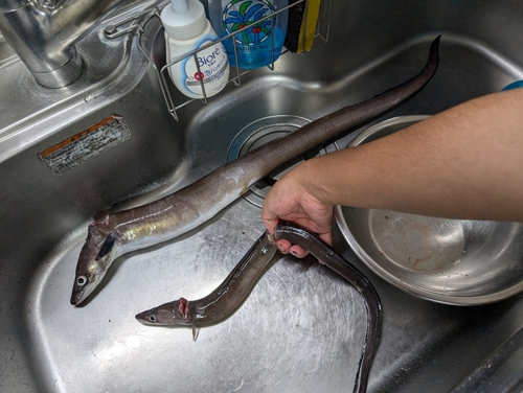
Q1. What depth does the camera see the drain strainer at, in inches?
A1. 33.5 inches

Q2. Estimate how far the eel body @ (x=222, y=184) lies from the surface at (x=78, y=238) in the physical scene. In inches, please.
A2. 9.3 inches

Q3. Check whether the distance from the camera to the surface at (x=340, y=296) exceeds 72 inches. Yes or no?
A3. no

Q4. how far away is the drain strainer @ (x=263, y=137) from the smaller dark eel @ (x=218, y=296)
In inches, please.
A4. 11.1 inches

Q5. So how far away from us is the white warning sticker in this picture, in inches?
A5. 26.5 inches

Q6. Next: the surface at (x=382, y=203) or the eel body @ (x=222, y=184), which is closer to the camera?
A6. the surface at (x=382, y=203)

